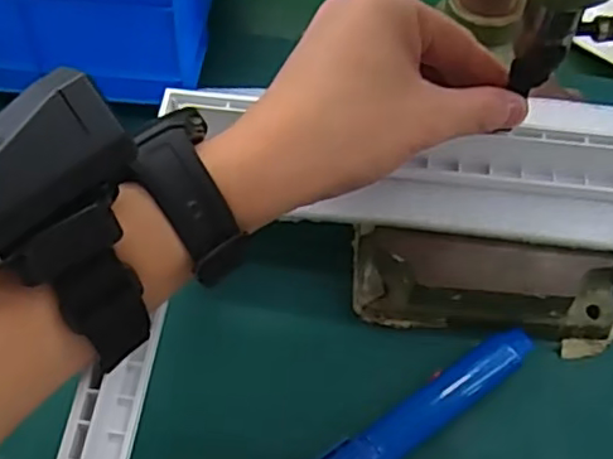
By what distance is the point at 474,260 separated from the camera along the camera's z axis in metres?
0.34

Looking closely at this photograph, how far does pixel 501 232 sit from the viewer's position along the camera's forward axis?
13.55 inches

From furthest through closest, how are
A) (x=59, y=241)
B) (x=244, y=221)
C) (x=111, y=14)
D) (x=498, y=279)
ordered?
(x=111, y=14) > (x=498, y=279) > (x=244, y=221) > (x=59, y=241)

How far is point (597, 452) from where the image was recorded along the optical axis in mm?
329

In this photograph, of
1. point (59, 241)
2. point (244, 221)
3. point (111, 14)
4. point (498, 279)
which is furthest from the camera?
point (111, 14)

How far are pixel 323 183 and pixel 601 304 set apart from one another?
0.17 metres

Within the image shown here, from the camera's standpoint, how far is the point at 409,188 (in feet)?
1.16

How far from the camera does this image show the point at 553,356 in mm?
353

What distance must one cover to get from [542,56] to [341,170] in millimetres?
98

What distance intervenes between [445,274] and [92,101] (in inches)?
7.36

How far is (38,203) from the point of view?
20.8cm

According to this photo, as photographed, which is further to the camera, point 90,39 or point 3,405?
point 90,39

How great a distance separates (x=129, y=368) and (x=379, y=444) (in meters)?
0.11

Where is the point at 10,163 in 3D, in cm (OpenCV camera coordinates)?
(-8.4, -1.9, 20.3)

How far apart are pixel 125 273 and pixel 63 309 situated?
0.077 feet

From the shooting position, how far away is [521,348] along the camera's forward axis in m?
0.34

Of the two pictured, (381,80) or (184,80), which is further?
(184,80)

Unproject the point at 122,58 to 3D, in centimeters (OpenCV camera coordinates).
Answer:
(-10.1, -9.3, 39.4)

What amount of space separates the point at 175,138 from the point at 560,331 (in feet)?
0.70

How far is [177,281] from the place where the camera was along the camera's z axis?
260 millimetres

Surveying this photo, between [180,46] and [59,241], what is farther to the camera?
[180,46]

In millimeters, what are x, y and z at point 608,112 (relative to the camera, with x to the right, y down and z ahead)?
(154, -59, 380)

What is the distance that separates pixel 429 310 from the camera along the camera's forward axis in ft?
1.15
